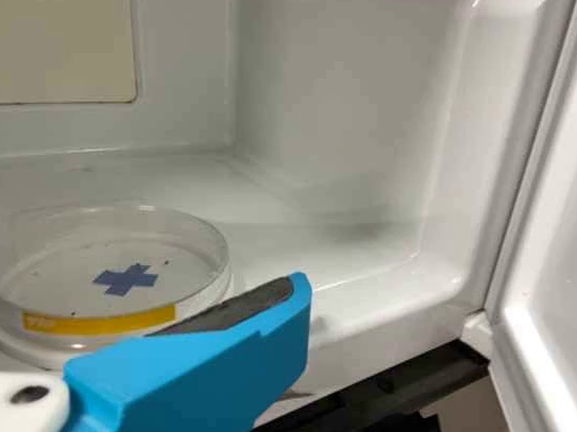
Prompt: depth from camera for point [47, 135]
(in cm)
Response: 35.1

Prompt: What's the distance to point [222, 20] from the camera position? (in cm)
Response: 37.6

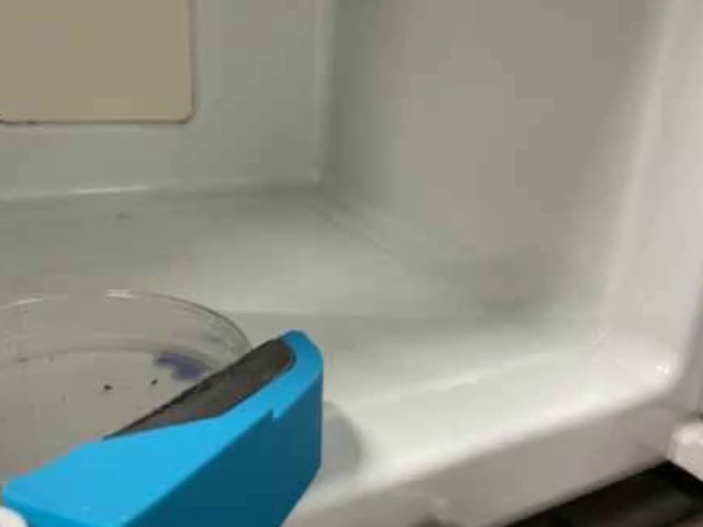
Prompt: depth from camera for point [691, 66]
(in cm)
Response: 21.8

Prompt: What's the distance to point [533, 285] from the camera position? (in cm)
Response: 28.4

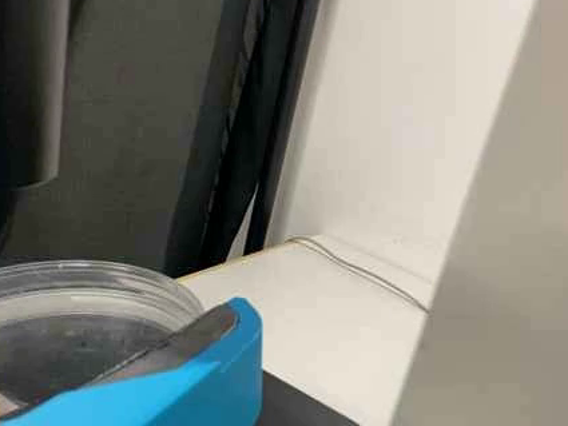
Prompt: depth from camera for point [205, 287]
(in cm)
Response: 64.9

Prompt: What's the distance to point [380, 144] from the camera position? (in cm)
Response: 78.1

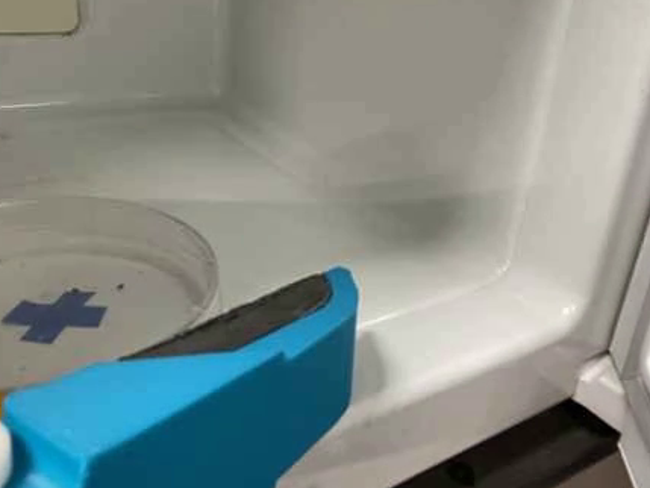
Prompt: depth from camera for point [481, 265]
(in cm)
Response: 24.5

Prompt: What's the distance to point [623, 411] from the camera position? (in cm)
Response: 22.2

